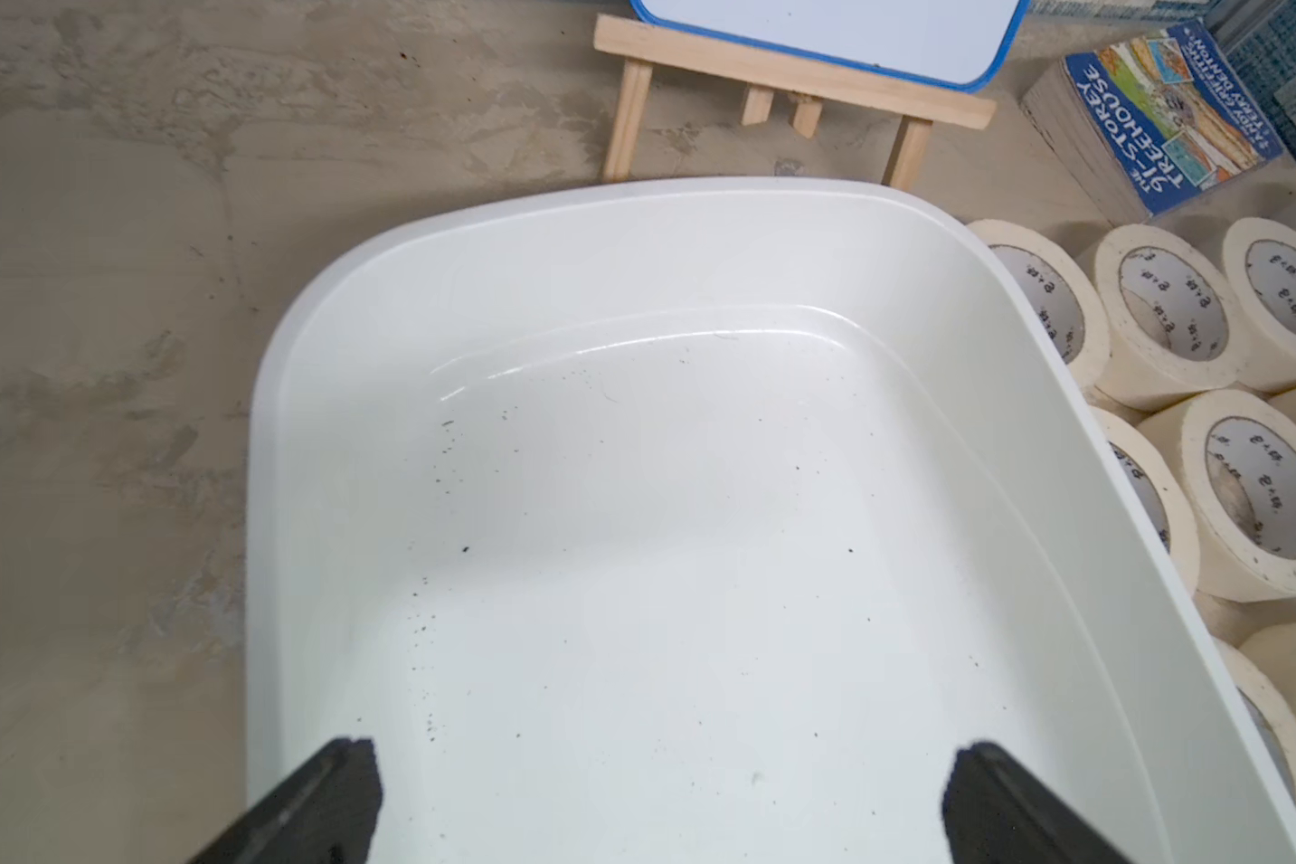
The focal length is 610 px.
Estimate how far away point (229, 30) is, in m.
0.35
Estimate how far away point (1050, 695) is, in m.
0.28
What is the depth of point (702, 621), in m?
0.28
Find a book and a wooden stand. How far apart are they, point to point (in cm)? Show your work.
Book: at (1145, 113), depth ≈ 47.9 cm
Wooden stand: at (651, 45), depth ≈ 29.5 cm
Offset in the image plane ≈ 38.9 cm
Depth offset = 47.9 - 29.5 = 18.4 cm
Total distance = √(offset in the image plane² + depth offset²) = √(38.9² + 18.4²) = 43.0 cm
